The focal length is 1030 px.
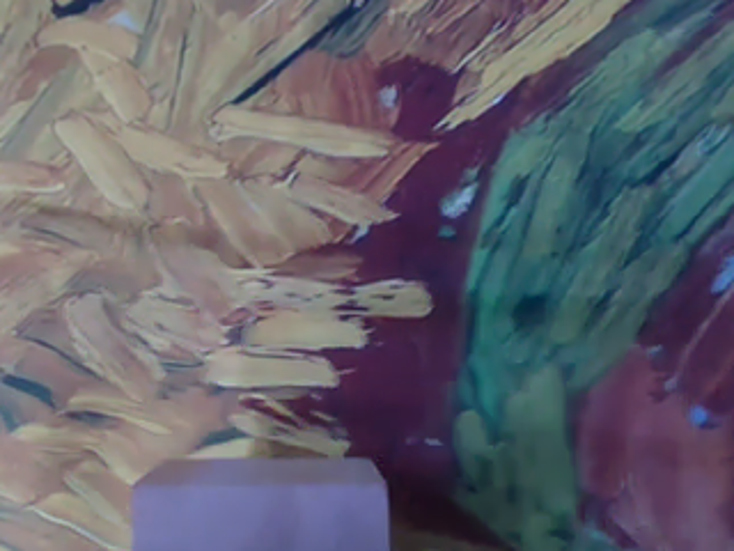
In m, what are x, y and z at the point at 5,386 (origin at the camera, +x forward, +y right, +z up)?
(0.322, -0.115, -0.035)

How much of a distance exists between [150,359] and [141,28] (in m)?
0.107

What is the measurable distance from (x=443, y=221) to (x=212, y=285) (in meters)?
0.077

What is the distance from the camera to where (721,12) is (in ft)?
1.121

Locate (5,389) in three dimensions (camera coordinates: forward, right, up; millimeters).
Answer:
(322, -115, -36)

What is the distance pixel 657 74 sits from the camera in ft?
1.113

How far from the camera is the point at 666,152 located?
338mm

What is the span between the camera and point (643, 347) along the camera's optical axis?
334mm

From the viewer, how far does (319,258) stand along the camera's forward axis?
329mm

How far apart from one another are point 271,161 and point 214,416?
0.083 meters

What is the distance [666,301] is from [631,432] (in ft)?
0.139

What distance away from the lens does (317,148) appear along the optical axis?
33.2 cm

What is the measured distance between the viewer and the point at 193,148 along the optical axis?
33.0cm

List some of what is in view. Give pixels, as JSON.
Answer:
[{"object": "block", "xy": [260, 536]}]

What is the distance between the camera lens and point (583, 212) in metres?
0.336
